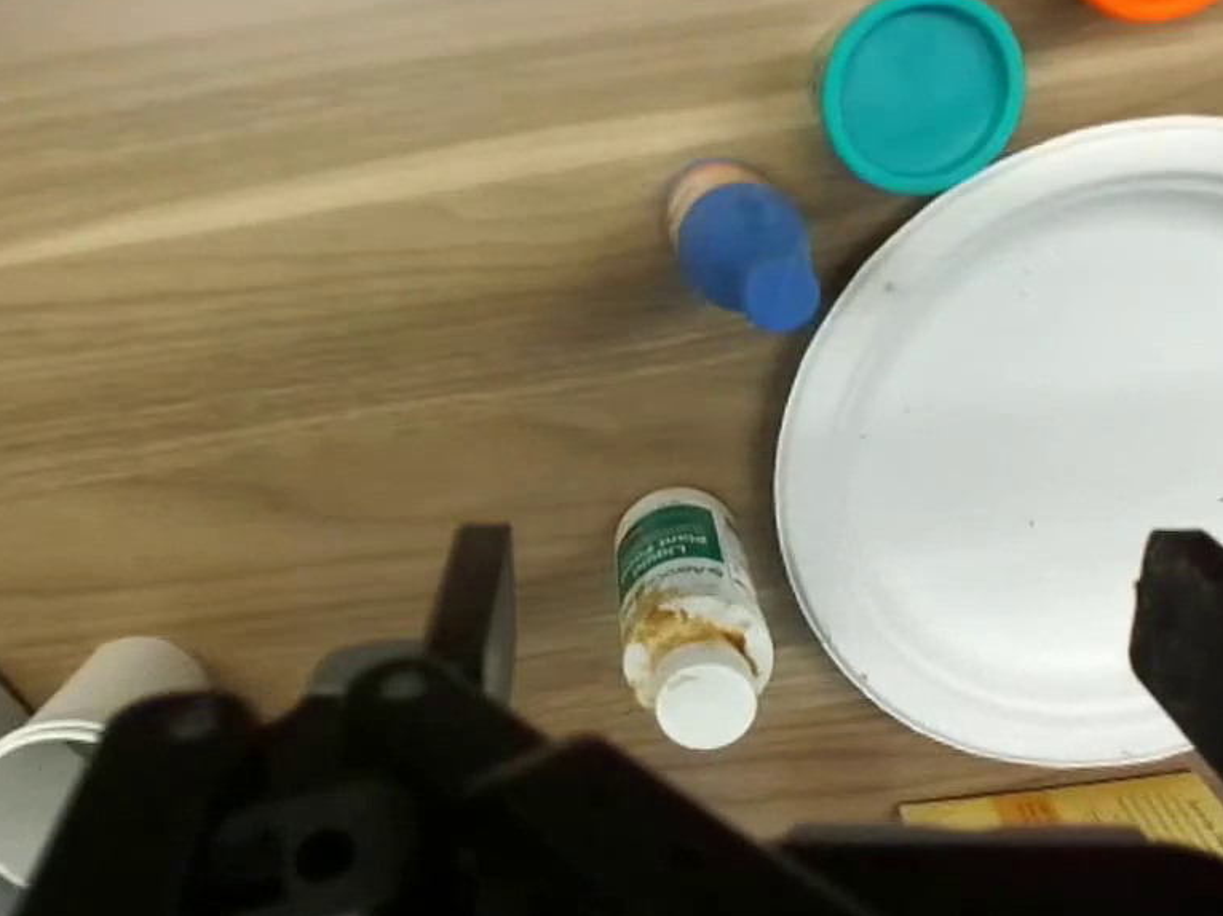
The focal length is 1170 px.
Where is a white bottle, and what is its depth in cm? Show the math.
Location: (692, 626)
Endpoints: (621, 640), (755, 599)
Apparent span = √((755 - 621)² + (640 - 599)²) = 140 px
True span ≈ 3.8 cm
Depth = focal length × true span / apparent span = 1170 × 3.8 / 140 = 31.8 cm
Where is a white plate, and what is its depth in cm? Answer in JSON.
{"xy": [1147, 342], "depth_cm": 37.0}
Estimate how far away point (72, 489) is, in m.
0.376
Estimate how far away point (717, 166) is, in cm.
33.5
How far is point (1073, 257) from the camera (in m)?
0.358
